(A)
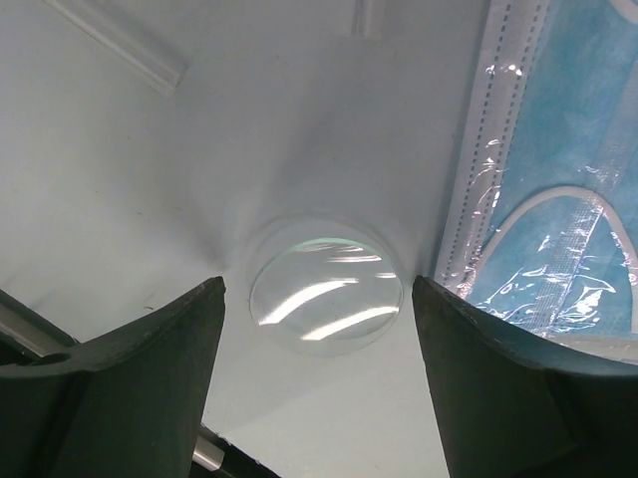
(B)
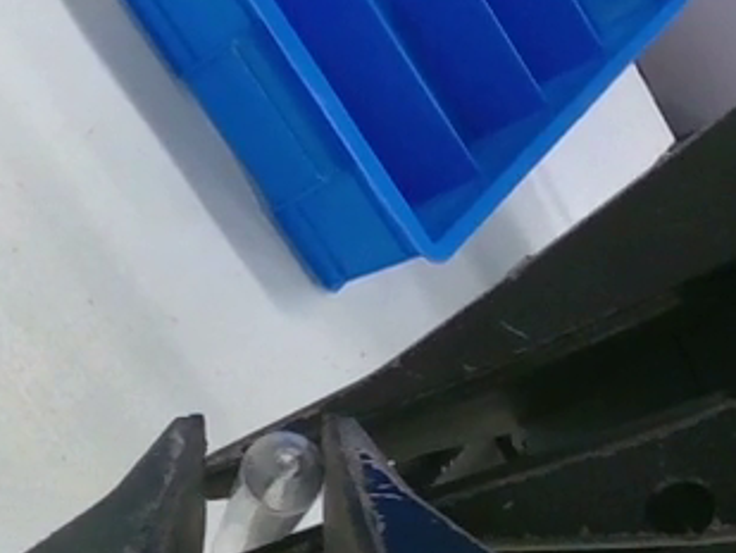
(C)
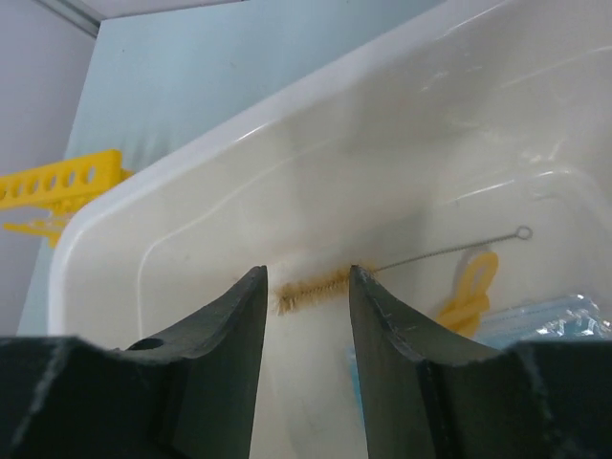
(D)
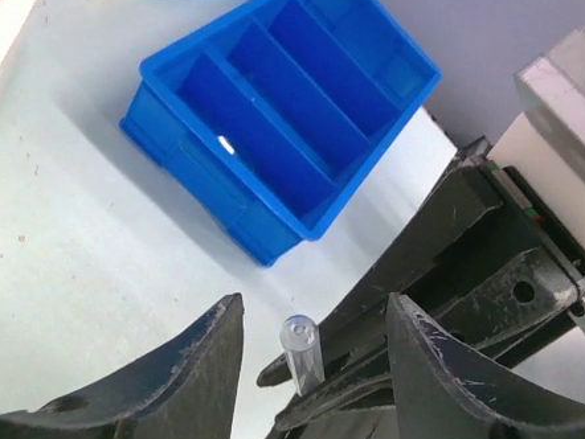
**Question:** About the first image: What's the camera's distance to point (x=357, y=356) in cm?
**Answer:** Somewhere near 17.8cm.

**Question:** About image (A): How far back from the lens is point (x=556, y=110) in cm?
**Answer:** About 11.3cm from the camera.

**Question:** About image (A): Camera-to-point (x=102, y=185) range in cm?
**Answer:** I'd say 14.1cm.

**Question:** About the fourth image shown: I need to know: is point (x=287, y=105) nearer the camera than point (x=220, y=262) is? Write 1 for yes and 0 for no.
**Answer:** 0

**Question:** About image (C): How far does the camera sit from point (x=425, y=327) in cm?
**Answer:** Somewhere near 8.6cm.

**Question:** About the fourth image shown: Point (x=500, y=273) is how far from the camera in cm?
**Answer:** Point (x=500, y=273) sits about 17.6cm away.

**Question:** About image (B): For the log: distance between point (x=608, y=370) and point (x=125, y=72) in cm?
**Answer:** Around 34.7cm.

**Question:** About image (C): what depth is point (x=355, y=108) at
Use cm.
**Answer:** Approximately 16.7cm.

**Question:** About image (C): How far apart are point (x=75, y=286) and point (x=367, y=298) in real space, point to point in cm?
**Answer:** 18.5cm or so.

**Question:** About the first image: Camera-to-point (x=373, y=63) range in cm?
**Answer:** 11.0cm or so.

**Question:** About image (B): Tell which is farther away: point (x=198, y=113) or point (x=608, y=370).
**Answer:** Point (x=198, y=113), I'd say.

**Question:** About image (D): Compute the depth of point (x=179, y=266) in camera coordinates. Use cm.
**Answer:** Looks like 45.0cm.

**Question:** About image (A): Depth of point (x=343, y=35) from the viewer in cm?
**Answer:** Point (x=343, y=35) sits about 10.7cm away.

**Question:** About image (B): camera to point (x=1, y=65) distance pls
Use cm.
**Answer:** 40.5cm.

